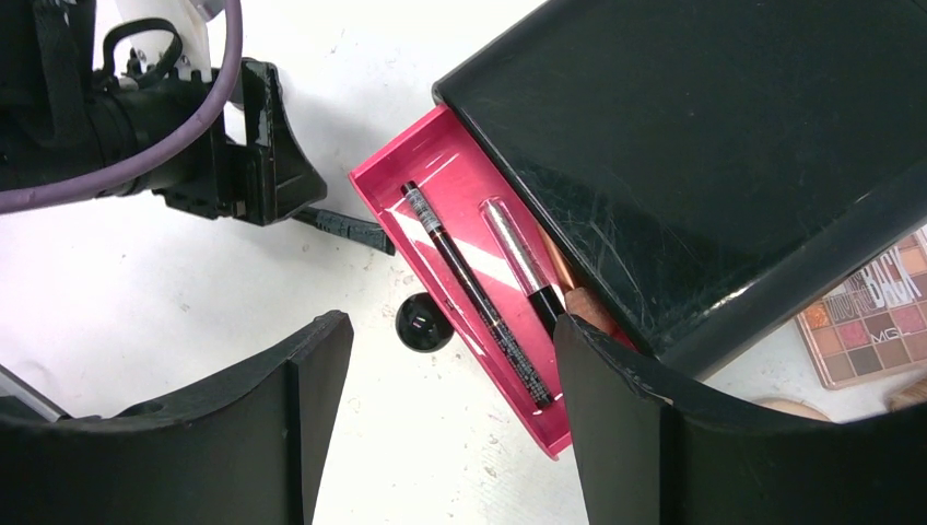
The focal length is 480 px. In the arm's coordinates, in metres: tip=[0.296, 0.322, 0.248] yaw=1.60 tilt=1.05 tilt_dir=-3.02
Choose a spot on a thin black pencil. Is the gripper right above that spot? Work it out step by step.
Thin black pencil: at (471, 290)
Spot straight below the gripper: (485, 329)
Error right in the picture ~ -0.007 m
Error up in the picture ~ 0.020 m
Picture right, in the arm's axes = (cos(yaw), sin(yaw)) = (cos(1.60), sin(1.60)) = (-0.029, 1.000)
Picture up, in the arm's axes = (-sin(yaw), cos(yaw)) = (-1.000, -0.029)
Move = error right * picture right + error up * picture up = -0.007 * (-0.029, 1.000) + 0.020 * (-1.000, -0.029) = (-0.020, -0.008) m
New position = tip + move = (0.296, 0.322) + (-0.020, -0.008) = (0.276, 0.314) m
Length of the move = sqrt((-0.020)**2 + (-0.008)**2) = 0.022 m
Lined up (within 0.02 m)? 0.022 >= 0.02, so no
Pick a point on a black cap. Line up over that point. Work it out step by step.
Black cap: at (546, 305)
Spot straight below the gripper: (485, 329)
Error right in the picture ~ 0.031 m
Error up in the picture ~ 0.012 m
Picture right, in the arm's axes = (cos(yaw), sin(yaw)) = (cos(1.60), sin(1.60)) = (-0.029, 1.000)
Picture up, in the arm's axes = (-sin(yaw), cos(yaw)) = (-1.000, -0.029)
Move = error right * picture right + error up * picture up = 0.031 * (-0.029, 1.000) + 0.012 * (-1.000, -0.029) = (-0.013, 0.031) m
New position = tip + move = (0.296, 0.322) + (-0.013, 0.031) = (0.283, 0.353) m
Length of the move = sqrt((-0.013)**2 + 0.031**2) = 0.034 m
Already lined up (within 0.02 m)? 0.034 >= 0.02, so no
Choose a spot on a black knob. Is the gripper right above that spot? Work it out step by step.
Black knob: at (424, 321)
Spot straight below the gripper: (485, 329)
Error right in the picture ~ -0.028 m
Error up in the picture ~ 0.004 m
Picture right, in the arm's axes = (cos(yaw), sin(yaw)) = (cos(1.60), sin(1.60)) = (-0.029, 1.000)
Picture up, in the arm's axes = (-sin(yaw), cos(yaw)) = (-1.000, -0.029)
Move = error right * picture right + error up * picture up = -0.028 * (-0.029, 1.000) + 0.004 * (-1.000, -0.029) = (-0.003, -0.028) m
New position = tip + move = (0.296, 0.322) + (-0.003, -0.028) = (0.293, 0.294) m
Length of the move = sqrt((-0.003)**2 + (-0.028)**2) = 0.028 m
Lined up (within 0.02 m)? 0.028 >= 0.02, so no
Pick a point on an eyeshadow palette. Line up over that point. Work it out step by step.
Eyeshadow palette: at (869, 318)
Spot straight below the gripper: (485, 329)
Error right in the picture ~ 0.264 m
Error up in the picture ~ 0.010 m
Picture right, in the arm's axes = (cos(yaw), sin(yaw)) = (cos(1.60), sin(1.60)) = (-0.029, 1.000)
Picture up, in the arm's axes = (-sin(yaw), cos(yaw)) = (-1.000, -0.029)
Move = error right * picture right + error up * picture up = 0.264 * (-0.029, 1.000) + 0.010 * (-1.000, -0.029) = (-0.018, 0.264) m
New position = tip + move = (0.296, 0.322) + (-0.018, 0.264) = (0.278, 0.586) m
Length of the move = sqrt((-0.018)**2 + 0.264**2) = 0.265 m
Already lined up (within 0.02 m)? 0.265 >= 0.02, so no
